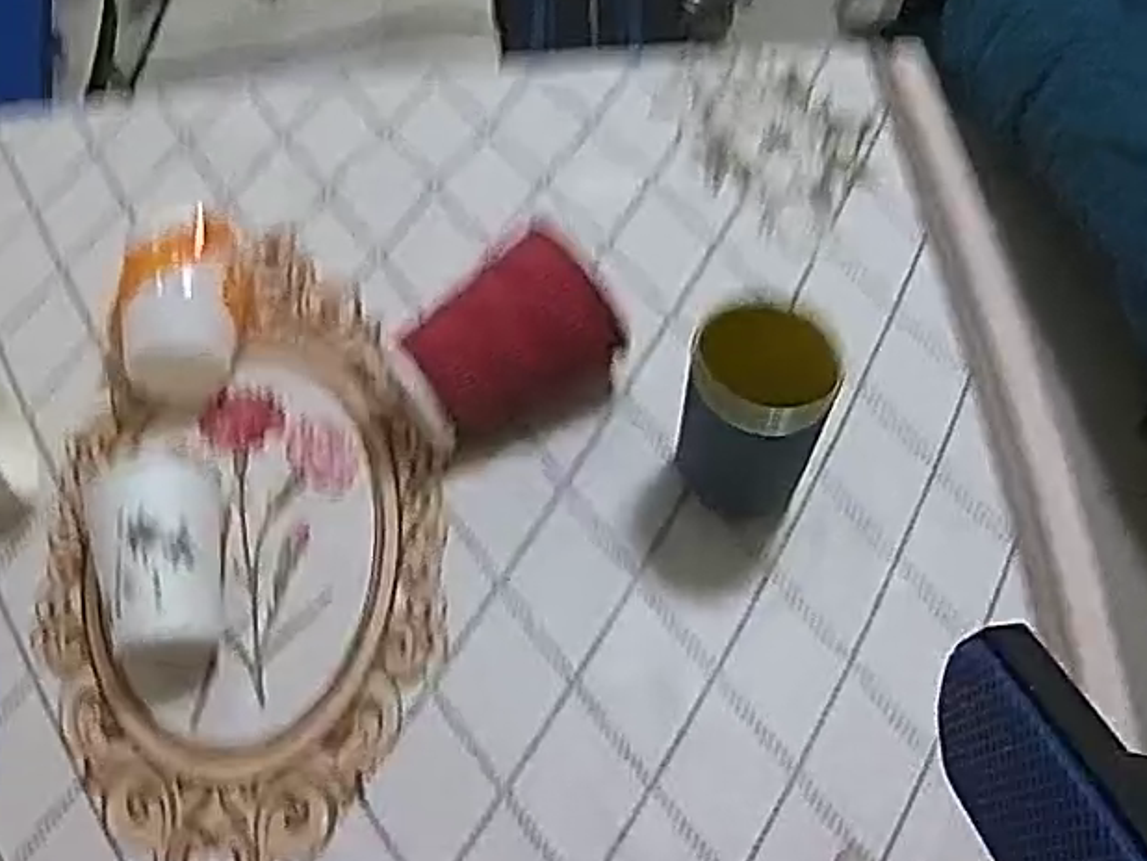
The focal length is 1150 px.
Trimming the picture strip by strip from its bottom, does the oval medallion survive longer than the red cup at pixel column 515, row 329?
(a) no
(b) yes
a

Is the orange cup at pixel column 177, row 297's pixel column index in the image lower than the red cup at pixel column 515, row 329's?
(a) yes
(b) no
a

Is the white floral cup at pixel column 162, row 548 closest to the left or right edge of the photo?
(a) right
(b) left
b

The oval medallion gets reached by a sideways scan starting at the image centre if the scan goes which way, left or right?
(a) right
(b) left
b

If a person has spotted the red cup at pixel column 515, row 329, is looking leftward in the picture the right advice for finding the oval medallion?
(a) yes
(b) no
a

